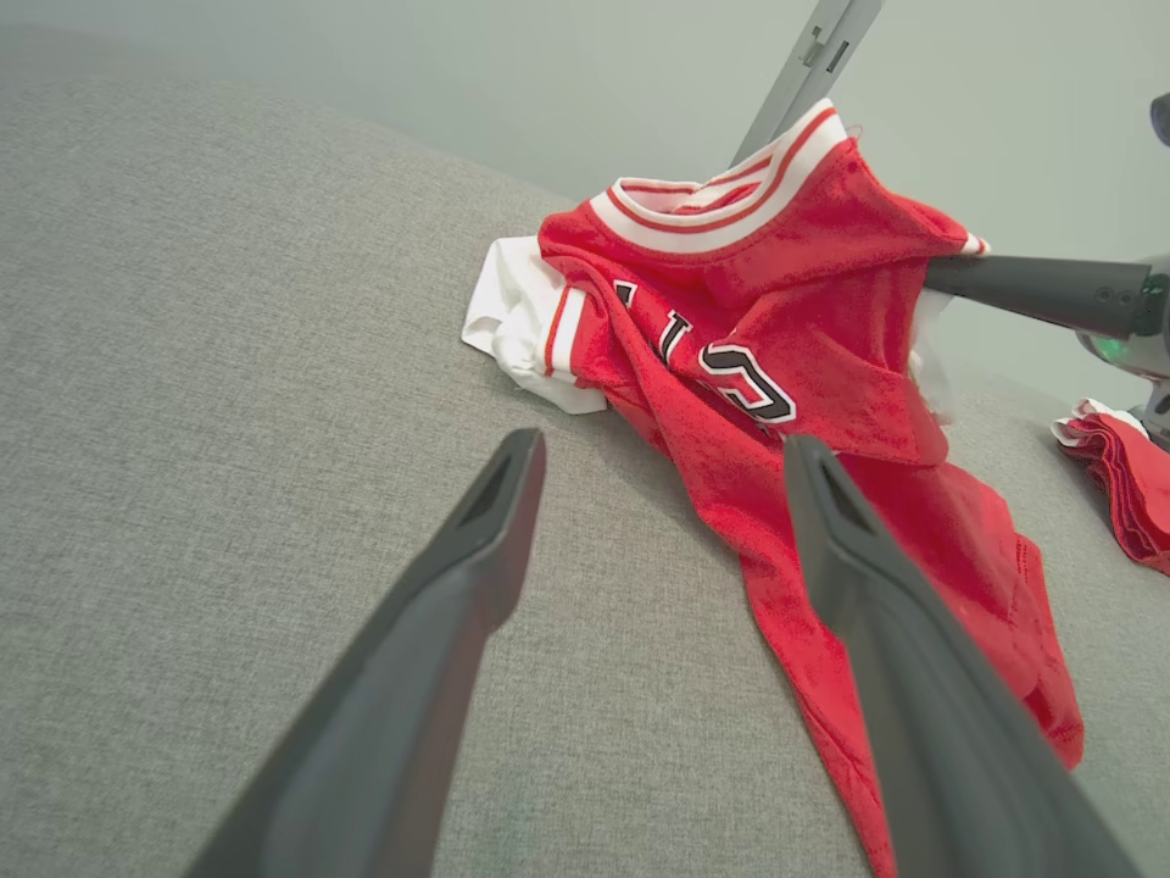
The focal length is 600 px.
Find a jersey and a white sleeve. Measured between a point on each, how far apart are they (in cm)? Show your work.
Jersey: pixel (703, 303), depth ≈ 26.2 cm
White sleeve: pixel (519, 288), depth ≈ 29.2 cm
Difference across the image ≈ 8.9 cm
Depth difference = 29.2 - 26.2 = 3.0 cm
Distance = √(difference across the image² + depth difference²) = √(8.9² + 3.0²) = 9.4 cm
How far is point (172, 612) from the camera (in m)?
0.174
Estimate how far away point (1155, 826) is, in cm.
28.8
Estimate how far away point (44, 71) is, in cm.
30.3
